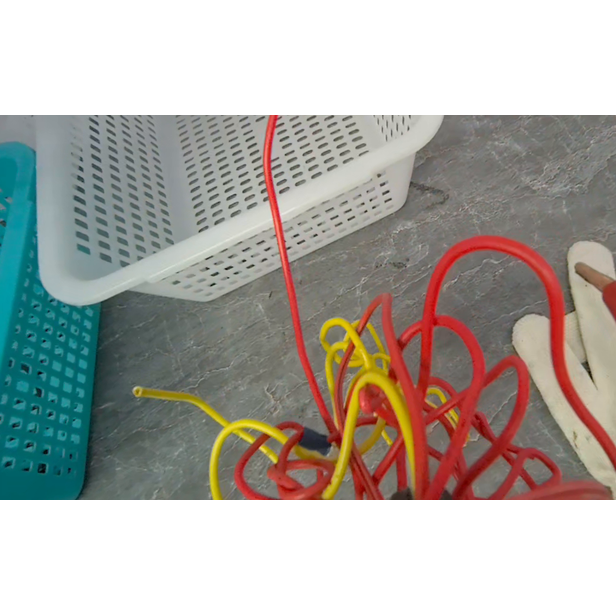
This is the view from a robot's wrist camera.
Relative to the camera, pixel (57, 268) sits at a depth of 285 millimeters.
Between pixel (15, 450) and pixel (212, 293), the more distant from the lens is pixel (212, 293).
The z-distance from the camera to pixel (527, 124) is 317 millimeters.
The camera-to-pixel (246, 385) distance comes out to 332 millimeters.
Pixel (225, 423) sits 324 millimeters from the camera.
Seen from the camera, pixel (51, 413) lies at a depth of 328 millimeters.
